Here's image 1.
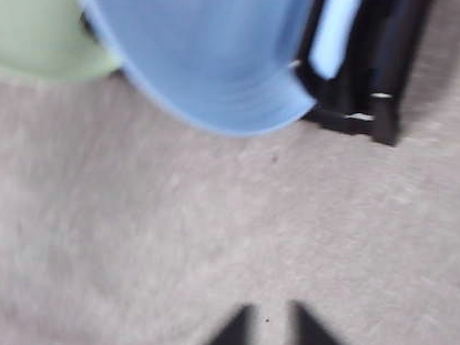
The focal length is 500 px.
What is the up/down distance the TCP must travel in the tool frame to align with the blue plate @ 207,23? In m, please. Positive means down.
-0.06
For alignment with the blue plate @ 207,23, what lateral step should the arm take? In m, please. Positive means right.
-0.04
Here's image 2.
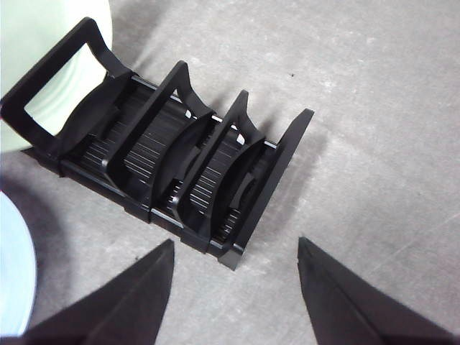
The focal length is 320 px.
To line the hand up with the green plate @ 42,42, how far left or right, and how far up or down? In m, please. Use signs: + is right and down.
[-0.19, -0.07]
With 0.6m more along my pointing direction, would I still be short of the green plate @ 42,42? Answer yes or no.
No.
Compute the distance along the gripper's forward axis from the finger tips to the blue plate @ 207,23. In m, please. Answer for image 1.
0.19
